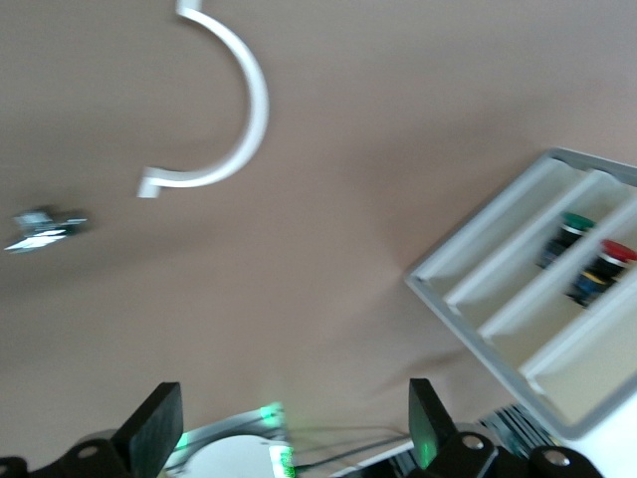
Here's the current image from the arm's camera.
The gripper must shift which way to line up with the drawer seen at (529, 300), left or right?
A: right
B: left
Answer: A
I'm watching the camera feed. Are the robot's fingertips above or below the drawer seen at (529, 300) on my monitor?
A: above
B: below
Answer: B
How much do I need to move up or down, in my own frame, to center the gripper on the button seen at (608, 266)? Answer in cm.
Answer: 1.4cm up
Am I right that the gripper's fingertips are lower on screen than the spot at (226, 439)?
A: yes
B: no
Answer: B
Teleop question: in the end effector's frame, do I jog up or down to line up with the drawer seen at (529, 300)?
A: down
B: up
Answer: A
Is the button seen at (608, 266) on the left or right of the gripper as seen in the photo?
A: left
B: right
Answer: B
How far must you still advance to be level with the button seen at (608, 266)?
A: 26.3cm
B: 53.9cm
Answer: A
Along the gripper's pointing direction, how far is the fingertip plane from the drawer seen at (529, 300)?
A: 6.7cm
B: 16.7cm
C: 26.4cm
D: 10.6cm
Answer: C
